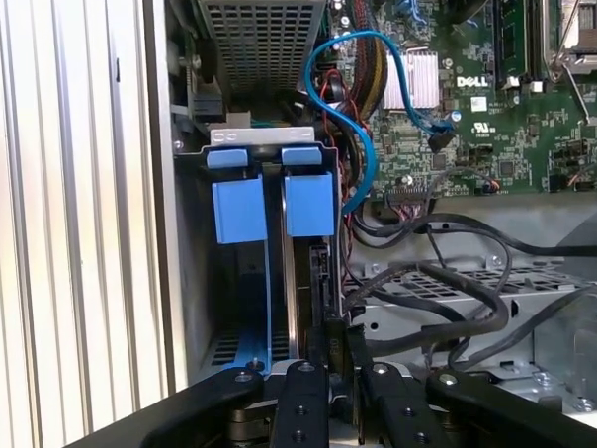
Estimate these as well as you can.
Q1. Find the depth of the spot at 490,240. (in metres)
A1. 0.329

Q2. please estimate depth for the spot at 177,75
(in metres)
A2. 0.168

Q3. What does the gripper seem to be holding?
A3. a thin black part

Q4. Tell me which of the spot at 319,272 and the spot at 414,178 sits nearer to the lens.
A4. spot at 319,272

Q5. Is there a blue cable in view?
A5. yes

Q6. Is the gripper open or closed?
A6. nearly closed

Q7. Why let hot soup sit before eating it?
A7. It cools down so it won't burn your mouth.

Q8. Which is the far one, the spot at 273,119 or the spot at 296,198?
A8. spot at 273,119

